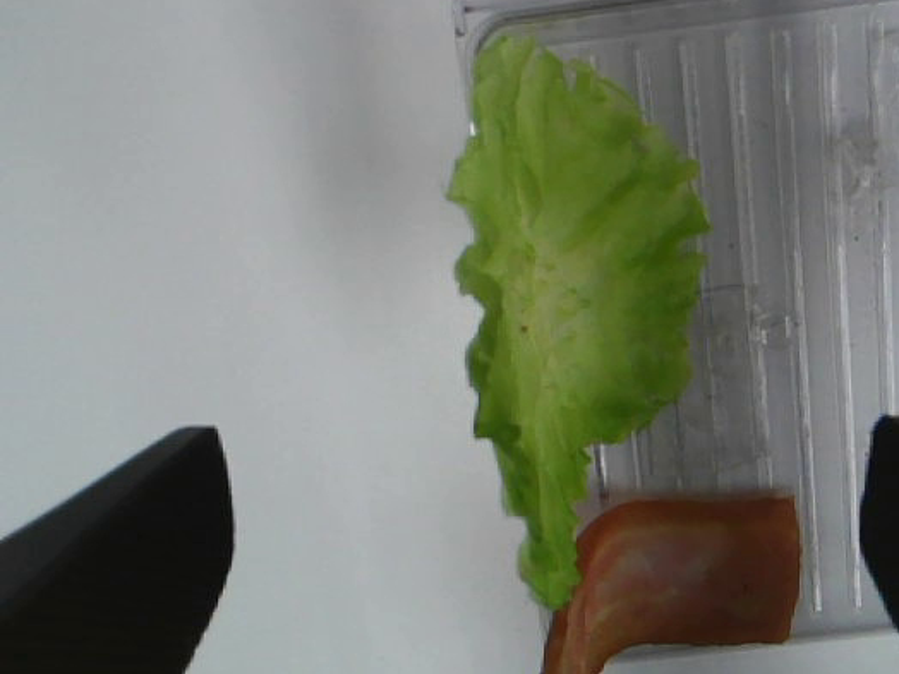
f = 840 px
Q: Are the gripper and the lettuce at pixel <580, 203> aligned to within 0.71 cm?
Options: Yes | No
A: No
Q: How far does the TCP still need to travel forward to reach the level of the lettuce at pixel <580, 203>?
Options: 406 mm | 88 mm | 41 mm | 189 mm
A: 88 mm
